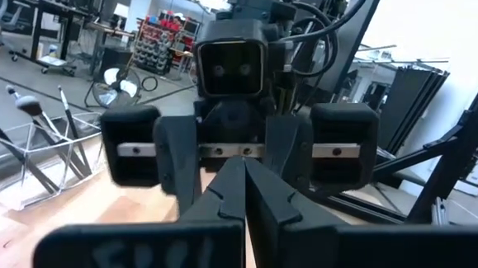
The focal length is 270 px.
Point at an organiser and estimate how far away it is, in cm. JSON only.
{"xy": [42, 163], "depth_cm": 33.9}
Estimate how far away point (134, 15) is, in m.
4.692
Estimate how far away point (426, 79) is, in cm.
342.0
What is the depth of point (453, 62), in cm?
337.3
